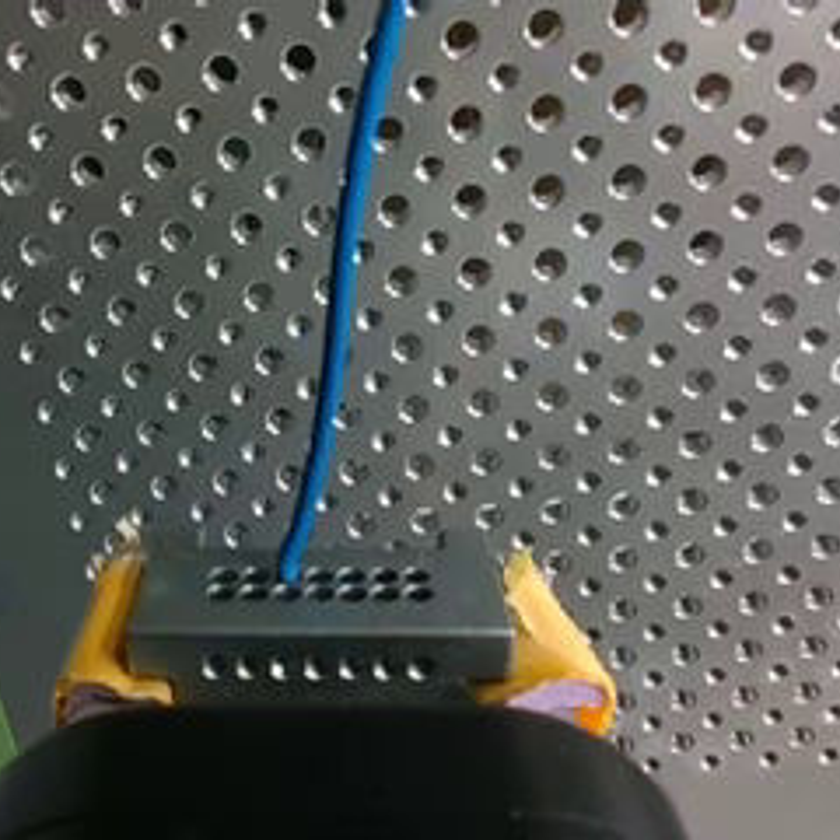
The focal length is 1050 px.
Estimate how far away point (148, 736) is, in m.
0.083
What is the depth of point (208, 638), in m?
0.111
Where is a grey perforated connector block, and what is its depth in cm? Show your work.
Position in the image: (390, 631)
Endpoints: (131, 617), (505, 617)
Size in pixels = 505 - 131 = 374 px
Actual size ≈ 4.0 cm
Distance = focal length · actual size / size in pixels = 1050 · 4.0 / 374 = 11.2 cm
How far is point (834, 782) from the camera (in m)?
0.375
